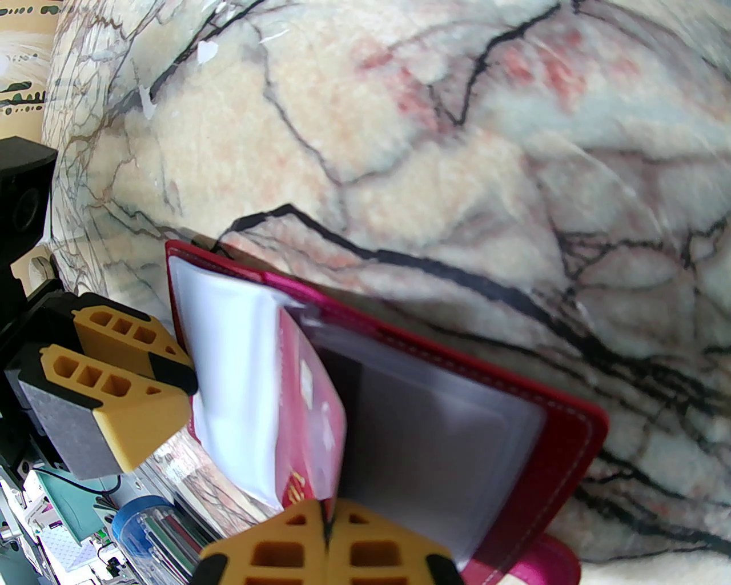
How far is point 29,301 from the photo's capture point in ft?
0.476

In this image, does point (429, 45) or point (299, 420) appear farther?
point (299, 420)

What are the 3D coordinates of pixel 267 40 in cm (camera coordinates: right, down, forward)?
(-1.9, -7.8, 9.7)

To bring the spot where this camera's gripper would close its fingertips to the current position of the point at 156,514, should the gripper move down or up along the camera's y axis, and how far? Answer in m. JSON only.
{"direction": "down", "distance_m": 0.122}

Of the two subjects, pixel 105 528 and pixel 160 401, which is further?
pixel 105 528

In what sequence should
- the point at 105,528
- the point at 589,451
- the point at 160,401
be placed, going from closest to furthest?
1. the point at 589,451
2. the point at 160,401
3. the point at 105,528

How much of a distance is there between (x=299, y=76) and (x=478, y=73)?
5.1 cm

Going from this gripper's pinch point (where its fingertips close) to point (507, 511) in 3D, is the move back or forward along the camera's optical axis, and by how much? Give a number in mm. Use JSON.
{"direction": "back", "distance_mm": 18}

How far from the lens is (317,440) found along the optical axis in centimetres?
9.9

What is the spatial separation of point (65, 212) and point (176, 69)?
0.279m

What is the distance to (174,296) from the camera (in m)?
0.151

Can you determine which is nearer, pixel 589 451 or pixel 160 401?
pixel 589 451

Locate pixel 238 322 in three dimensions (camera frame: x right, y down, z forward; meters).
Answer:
(-0.030, 0.009, 0.122)

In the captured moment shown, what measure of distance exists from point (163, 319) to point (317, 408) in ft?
0.381

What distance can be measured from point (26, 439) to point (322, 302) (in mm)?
148

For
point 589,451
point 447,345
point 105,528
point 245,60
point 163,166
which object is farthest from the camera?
point 105,528

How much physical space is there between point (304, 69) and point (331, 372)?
8.3 centimetres

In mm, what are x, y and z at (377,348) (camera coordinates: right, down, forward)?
(11, 12, 88)

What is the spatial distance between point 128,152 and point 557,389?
21.5 cm

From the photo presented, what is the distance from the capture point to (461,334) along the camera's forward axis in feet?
0.264

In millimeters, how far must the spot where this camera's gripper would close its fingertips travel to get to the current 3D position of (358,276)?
54

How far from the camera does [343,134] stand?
0.089 metres

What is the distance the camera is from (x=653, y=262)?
50 millimetres

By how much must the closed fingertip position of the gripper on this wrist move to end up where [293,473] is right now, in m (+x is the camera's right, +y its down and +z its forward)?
(-0.014, 0.010, 0.027)

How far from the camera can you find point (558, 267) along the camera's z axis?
0.063 m

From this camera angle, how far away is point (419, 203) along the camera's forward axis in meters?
0.080

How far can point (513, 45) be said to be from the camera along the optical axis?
5.6cm
